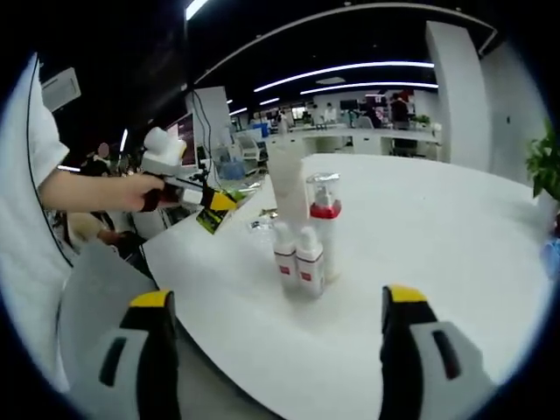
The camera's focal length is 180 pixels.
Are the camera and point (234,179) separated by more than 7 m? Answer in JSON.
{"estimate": false}
